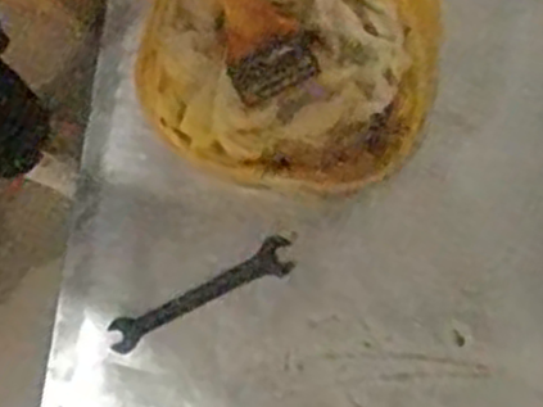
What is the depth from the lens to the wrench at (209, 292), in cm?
56.8
